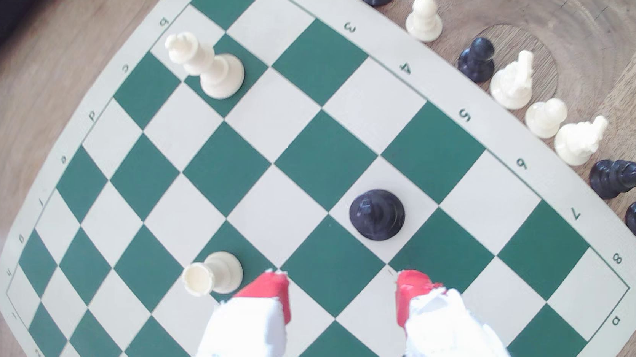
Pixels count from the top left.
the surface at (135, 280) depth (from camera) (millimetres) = 244
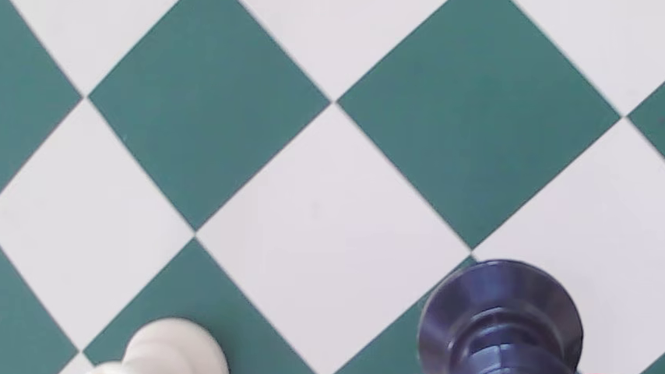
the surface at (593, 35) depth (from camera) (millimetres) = 168
